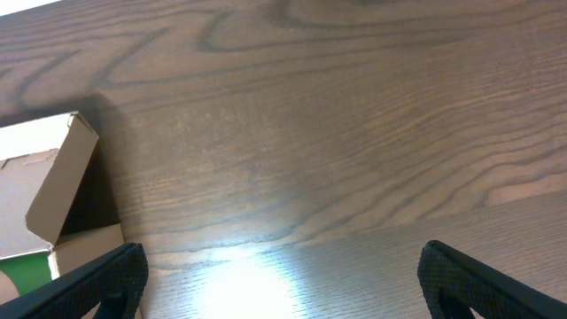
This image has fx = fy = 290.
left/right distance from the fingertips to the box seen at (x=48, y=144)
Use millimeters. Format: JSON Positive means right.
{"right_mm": -263}
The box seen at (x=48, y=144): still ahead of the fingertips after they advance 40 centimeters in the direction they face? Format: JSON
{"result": false}
